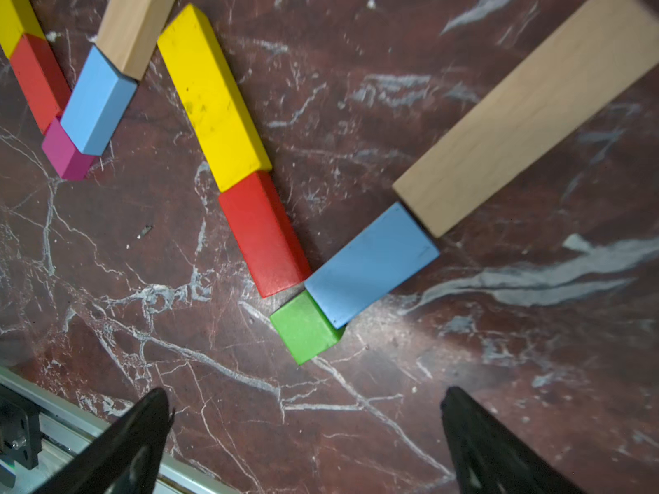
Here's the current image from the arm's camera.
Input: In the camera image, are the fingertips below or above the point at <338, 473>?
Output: Above.
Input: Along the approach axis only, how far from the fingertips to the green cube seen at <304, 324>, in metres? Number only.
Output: 0.052
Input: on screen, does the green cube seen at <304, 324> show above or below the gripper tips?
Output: Above.
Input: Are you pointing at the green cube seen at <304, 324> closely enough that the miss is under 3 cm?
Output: Yes.
